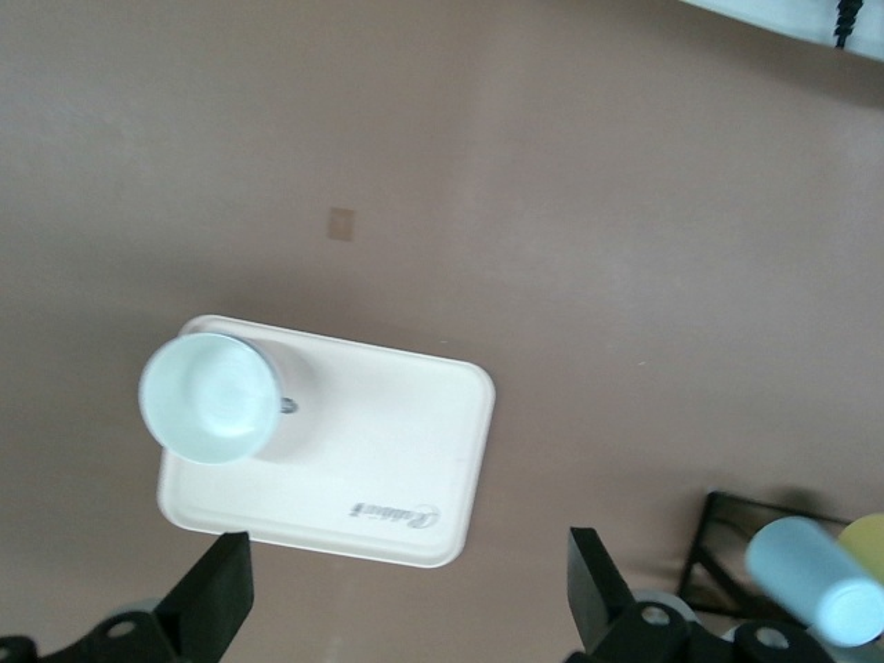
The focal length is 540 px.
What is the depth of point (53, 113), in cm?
48.1
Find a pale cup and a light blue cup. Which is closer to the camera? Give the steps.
Pale cup: pixel (210, 398), depth ≈ 50.7 cm
Light blue cup: pixel (815, 580), depth ≈ 42.3 cm
Depths: 42.3 < 50.7
Closer: light blue cup
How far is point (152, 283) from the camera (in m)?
0.51
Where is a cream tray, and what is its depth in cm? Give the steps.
Pixel: (401, 442)
Edges: (307, 548), (342, 339)
Size in pixels = √((342 − 307)² + (548 − 339)²) = 212 px
Actual size ≈ 22.0 cm
Distance = focal length × actual size / size in pixels = 540 × 22.0 / 212 = 56.0 cm
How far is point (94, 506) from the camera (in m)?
0.54
